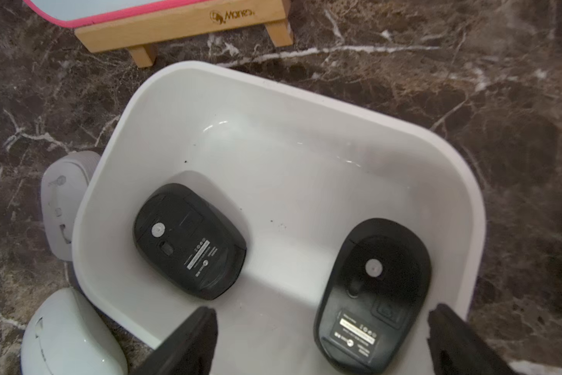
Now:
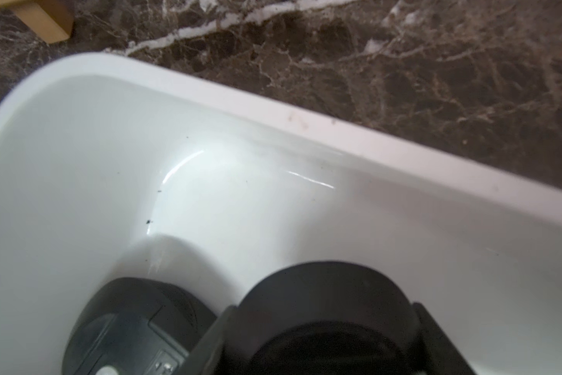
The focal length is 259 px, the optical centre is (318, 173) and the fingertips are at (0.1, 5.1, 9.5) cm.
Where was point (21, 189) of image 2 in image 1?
[144, 121]
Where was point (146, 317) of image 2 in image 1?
[183, 196]
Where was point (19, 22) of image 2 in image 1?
[123, 56]
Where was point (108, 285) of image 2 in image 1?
[163, 186]
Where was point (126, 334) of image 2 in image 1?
[171, 205]
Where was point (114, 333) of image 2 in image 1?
[165, 204]
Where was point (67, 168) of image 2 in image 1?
[162, 116]
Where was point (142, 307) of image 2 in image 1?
[180, 192]
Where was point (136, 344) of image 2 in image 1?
[175, 211]
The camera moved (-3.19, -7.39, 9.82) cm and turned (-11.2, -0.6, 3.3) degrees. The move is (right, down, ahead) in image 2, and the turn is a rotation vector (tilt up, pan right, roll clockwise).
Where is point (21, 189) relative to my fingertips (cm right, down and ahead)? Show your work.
Same point in image 1: (144, 121)
Lens distortion: small
Corrected for the turn = (144, 121) rotated by (11.2, 0.6, -3.3) degrees = (134, 77)
Parallax in x = 134 - 21 = 113 px
Pixels from centre = 134 - 318 = -184 px
Depth = (focal length · move right - pixels from centre · move ahead) / parallax = (259 · (-3.19) - (-184) · 9.82) / 113 = (-826.21 - (-1806.88)) / 113 = 980.67 / 113 = 8.7 cm
Right of the camera = (x - centre x) · depth / focal length = (21 - 318) · 8.7 / 259 = -10.0 cm
Down from the camera = (y - centre y) · depth / focal length = (189 - 173) · 8.7 / 259 = 0.5 cm
Offset = (right, down, depth) - fingertips = (-10.0, 0.5, 8.7) - (0.1, 5.1, 9.5) = (-10.1, -4.6, -0.8) cm
Would closing now pinch that exact spot? no
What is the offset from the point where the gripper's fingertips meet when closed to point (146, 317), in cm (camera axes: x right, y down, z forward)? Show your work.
Same point in image 1: (183, 196)
Lens distortion: small
Corrected for the turn = (183, 196) rotated by (11.2, 0.6, -3.3) degrees = (187, 153)
Parallax in y = 153 - 317 = -164 px
Pixels from centre = 153 - 173 = -20 px
Depth = (focal length · move down - pixels from centre · move ahead) / parallax = (259 · (-7.39) - (-20) · 9.82) / (-164) = (-1914.01 - (-196.4)) / (-164) = -1717.61 / (-164) = 10.5 cm
Right of the camera ≈ -7.0 cm
Down from the camera ≈ 5.5 cm
Offset = (right, down, depth) - fingertips = (-7.0, 5.5, 10.5) - (0.1, 5.1, 9.5) = (-7.1, 0.4, 1.0) cm
Would closing now pinch that exact spot? no
